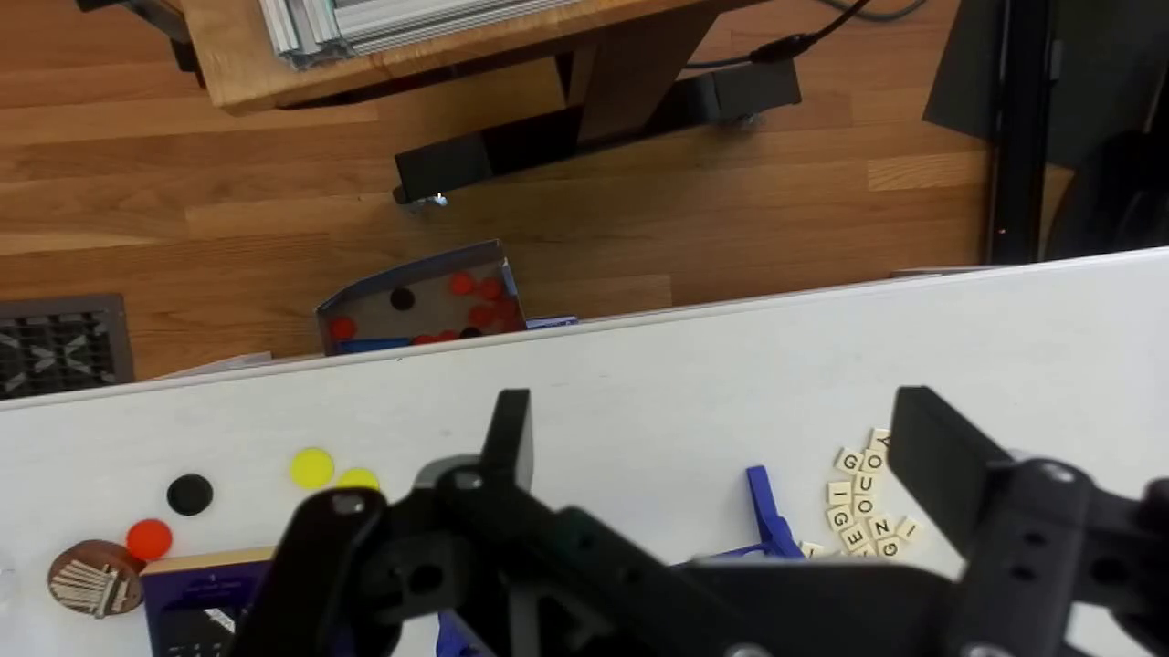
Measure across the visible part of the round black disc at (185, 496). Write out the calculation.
Actual span ≈ 3.6 cm
Edges: (169, 505), (210, 484)
Span in the image = √((210 − 169)² + (505 − 484)²) = 46 px
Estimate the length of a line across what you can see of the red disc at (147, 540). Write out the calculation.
Actual span ≈ 3.5 cm
Edges: (126, 540), (172, 540)
Span in the image = 172 − 126 = 46 px
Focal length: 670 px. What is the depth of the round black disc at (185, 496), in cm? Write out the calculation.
Depth = focal length × actual span ÷ span in the image = 670 × 3.6 ÷ 46 = 52.4 cm
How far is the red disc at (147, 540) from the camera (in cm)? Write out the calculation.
Depth = focal length × actual span ÷ span in the image = 670 × 3.5 ÷ 46 = 51.0 cm
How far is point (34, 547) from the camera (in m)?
0.527
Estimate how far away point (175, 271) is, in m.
1.153
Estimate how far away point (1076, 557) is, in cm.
8.9
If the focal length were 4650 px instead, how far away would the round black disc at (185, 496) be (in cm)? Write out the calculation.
Depth = focal length × actual span ÷ span in the image = 4650 × 3.6 ÷ 46 = 363.9 cm
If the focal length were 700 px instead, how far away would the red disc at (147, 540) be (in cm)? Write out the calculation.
Depth = focal length × actual span ÷ span in the image = 700 × 3.5 ÷ 46 = 53.3 cm
